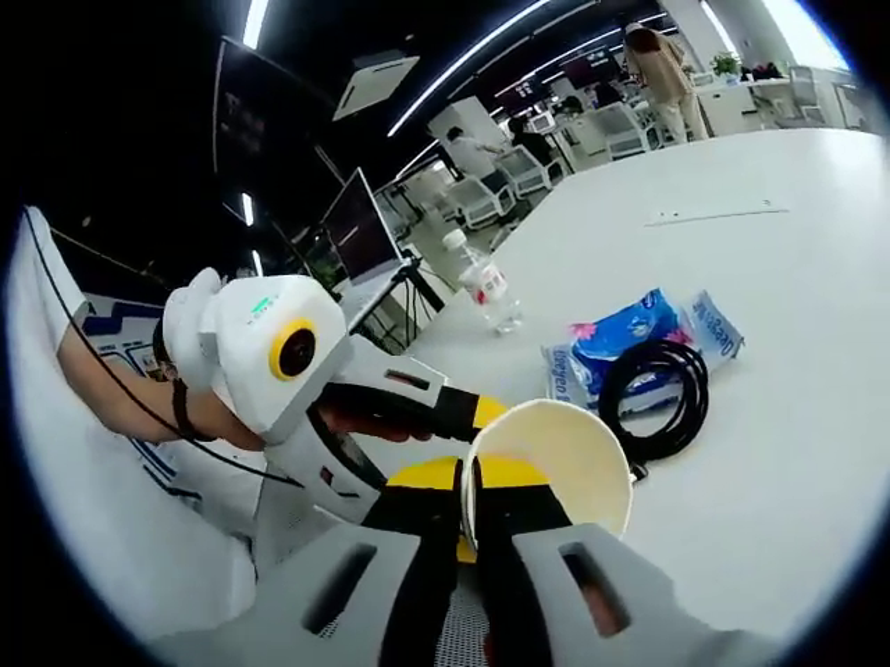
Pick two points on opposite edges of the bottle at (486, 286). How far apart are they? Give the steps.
Physical size ~ 17.4 cm
Opposite edges: (449, 232), (515, 327)
Size in pixels = sqrt((515 - 449)**2 + (327 - 232)**2) = 116 px
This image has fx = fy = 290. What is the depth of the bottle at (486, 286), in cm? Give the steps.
Depth = focal length * physical size / size in pixels = 290 * 17.4 / 116 = 43.5 cm
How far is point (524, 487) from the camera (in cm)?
8.0
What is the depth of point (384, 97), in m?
2.95
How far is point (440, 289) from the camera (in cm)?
220.5
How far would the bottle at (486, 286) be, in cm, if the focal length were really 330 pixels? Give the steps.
Depth = focal length * physical size / size in pixels = 330 * 17.4 / 116 = 49.5 cm
